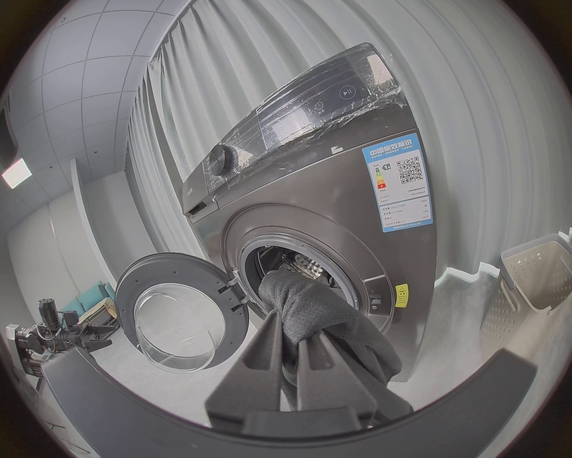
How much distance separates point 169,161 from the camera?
1.106 m

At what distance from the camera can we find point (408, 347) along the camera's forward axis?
0.232 m

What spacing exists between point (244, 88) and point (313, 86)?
0.868 metres

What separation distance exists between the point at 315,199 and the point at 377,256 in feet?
0.403

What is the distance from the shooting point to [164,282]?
0.355 m

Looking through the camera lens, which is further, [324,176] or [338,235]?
[338,235]

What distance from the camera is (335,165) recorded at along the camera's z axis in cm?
18.0

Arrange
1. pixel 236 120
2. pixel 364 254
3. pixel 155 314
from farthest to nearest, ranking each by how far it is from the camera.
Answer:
1. pixel 236 120
2. pixel 155 314
3. pixel 364 254

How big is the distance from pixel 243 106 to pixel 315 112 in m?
0.854

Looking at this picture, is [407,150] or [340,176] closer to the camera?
[407,150]

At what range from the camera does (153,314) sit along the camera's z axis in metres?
0.340

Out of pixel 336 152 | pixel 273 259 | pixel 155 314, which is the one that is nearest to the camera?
pixel 336 152

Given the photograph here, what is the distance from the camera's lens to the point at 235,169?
25.4 centimetres

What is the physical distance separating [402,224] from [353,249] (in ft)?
0.264

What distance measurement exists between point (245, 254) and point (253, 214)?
0.117 meters

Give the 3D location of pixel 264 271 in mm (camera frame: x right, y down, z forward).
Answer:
(-73, 144, 505)

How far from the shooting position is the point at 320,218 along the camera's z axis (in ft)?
0.751

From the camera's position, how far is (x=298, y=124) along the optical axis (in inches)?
6.77

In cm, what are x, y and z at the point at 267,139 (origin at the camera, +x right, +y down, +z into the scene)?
(-2.6, -12.7, 20.3)

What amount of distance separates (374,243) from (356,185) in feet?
0.278

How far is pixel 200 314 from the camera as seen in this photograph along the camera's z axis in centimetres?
39.9

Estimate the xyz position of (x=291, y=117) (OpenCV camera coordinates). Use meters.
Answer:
(0.006, -0.143, 0.175)

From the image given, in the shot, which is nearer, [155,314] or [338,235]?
[338,235]
